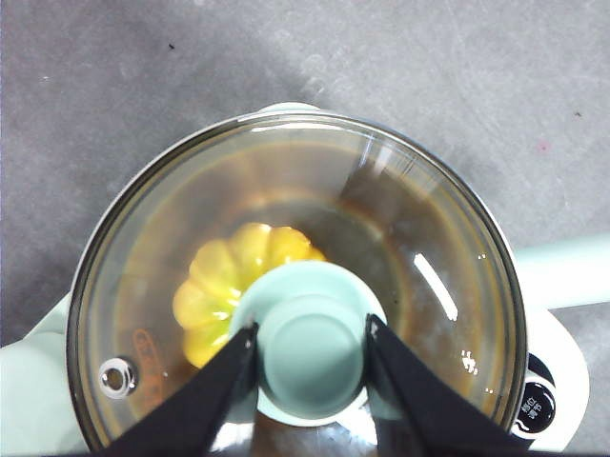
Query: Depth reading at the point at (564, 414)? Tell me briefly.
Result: About 242 mm from the camera.
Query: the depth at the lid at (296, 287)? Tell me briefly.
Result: The lid at (296, 287) sits about 115 mm away.
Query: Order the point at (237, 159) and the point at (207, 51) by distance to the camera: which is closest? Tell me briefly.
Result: The point at (237, 159) is in front.
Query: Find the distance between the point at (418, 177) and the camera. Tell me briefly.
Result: The camera is 158 mm from the point at (418, 177).
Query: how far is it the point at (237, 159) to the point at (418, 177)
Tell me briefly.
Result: Roughly 66 mm.
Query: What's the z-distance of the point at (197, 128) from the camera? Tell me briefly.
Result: Approximately 300 mm.
